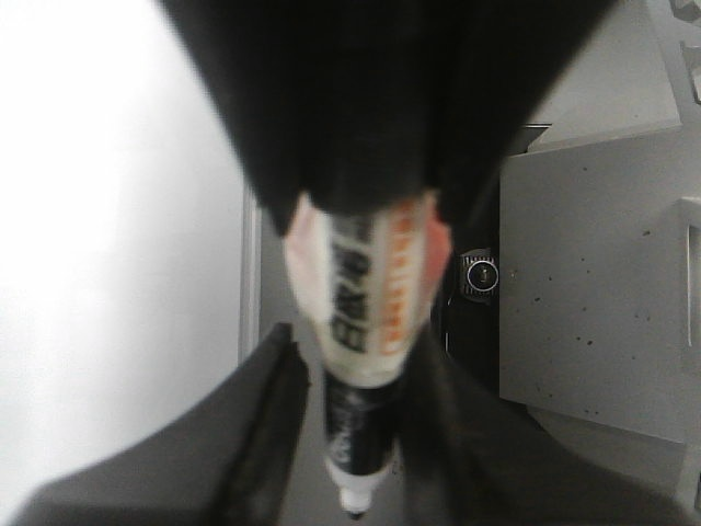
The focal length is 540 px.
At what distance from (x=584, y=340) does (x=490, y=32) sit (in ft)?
2.117

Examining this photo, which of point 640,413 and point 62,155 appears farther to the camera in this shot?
point 640,413

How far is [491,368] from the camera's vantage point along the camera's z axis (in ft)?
2.869

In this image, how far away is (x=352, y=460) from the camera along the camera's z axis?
0.355ft

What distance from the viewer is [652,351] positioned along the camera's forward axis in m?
0.520

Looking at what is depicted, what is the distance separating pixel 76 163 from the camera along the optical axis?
28.5 cm

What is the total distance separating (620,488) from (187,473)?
2.09 inches

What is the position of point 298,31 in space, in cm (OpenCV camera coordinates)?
(-0.5, -1.8, 4.8)

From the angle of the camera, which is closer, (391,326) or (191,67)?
(391,326)

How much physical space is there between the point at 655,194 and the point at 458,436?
53.6 cm

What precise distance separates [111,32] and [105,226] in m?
0.108

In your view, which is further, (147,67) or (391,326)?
(147,67)

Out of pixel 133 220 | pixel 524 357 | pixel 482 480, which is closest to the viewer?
pixel 482 480

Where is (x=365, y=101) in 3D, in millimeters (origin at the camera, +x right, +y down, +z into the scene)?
(1, -14, 53)

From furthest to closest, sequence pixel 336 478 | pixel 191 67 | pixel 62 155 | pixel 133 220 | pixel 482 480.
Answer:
pixel 191 67 > pixel 133 220 > pixel 62 155 > pixel 336 478 > pixel 482 480

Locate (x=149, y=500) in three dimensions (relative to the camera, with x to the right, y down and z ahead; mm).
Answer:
(-23, 30, 62)

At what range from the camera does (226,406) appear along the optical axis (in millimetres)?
88

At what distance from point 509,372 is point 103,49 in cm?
70.1

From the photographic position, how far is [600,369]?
0.592m

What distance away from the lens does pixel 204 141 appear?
1.157 ft

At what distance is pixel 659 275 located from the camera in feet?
1.685

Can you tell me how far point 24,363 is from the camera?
0.263 m

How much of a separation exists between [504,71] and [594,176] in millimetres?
633
